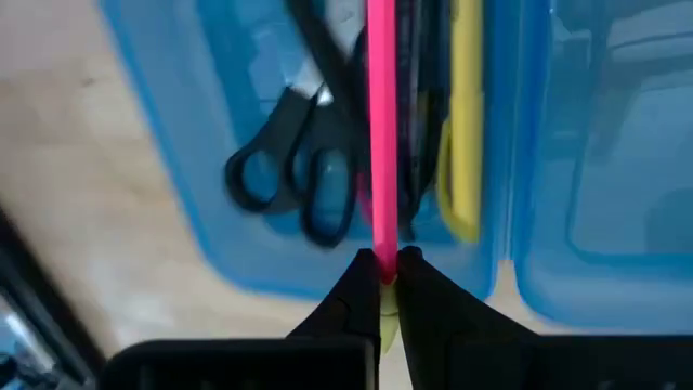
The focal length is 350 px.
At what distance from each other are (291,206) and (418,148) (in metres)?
0.07

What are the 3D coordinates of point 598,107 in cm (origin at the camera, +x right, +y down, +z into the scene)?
(9.0, -3.3, 12.5)

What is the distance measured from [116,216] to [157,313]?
0.355 ft

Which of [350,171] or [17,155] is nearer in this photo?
[350,171]

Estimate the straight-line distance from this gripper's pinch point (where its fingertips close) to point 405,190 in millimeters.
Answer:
47

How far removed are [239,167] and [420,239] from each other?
0.10 m

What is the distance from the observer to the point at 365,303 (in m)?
0.07

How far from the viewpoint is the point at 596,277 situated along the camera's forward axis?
154 millimetres

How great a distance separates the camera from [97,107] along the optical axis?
225 mm

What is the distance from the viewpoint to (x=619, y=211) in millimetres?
138

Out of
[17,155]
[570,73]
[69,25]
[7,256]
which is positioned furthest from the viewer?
[7,256]

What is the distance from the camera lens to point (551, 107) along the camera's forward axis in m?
0.13

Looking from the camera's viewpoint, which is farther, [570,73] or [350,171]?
[350,171]

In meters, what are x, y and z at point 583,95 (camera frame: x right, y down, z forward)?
(0.084, -0.037, 0.125)

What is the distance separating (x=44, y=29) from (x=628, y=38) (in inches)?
11.64

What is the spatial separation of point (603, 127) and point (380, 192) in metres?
0.09

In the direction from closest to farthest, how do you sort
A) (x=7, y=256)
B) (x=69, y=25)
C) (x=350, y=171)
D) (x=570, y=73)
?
(x=570, y=73) < (x=350, y=171) < (x=69, y=25) < (x=7, y=256)

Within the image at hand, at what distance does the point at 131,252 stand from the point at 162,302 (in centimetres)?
5.5

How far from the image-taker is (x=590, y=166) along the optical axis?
5.29 inches

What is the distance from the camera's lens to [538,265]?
0.529 ft

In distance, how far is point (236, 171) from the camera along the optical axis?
18.3 cm

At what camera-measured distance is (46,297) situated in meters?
0.37

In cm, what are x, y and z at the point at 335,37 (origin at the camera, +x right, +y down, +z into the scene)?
(-0.6, -6.4, 13.8)

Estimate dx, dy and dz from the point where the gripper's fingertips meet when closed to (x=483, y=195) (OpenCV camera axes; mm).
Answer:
(46, -20, 36)

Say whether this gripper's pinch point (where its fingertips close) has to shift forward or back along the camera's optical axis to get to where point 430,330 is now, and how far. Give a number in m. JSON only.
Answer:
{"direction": "back", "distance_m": 0.041}

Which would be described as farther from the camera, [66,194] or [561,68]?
[66,194]

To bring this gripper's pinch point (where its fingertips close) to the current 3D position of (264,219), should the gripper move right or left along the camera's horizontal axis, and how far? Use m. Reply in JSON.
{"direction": "left", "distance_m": 0.058}
